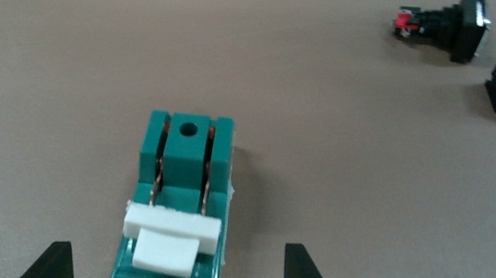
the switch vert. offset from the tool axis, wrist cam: up: 1.9 inches
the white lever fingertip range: 1.3 inches
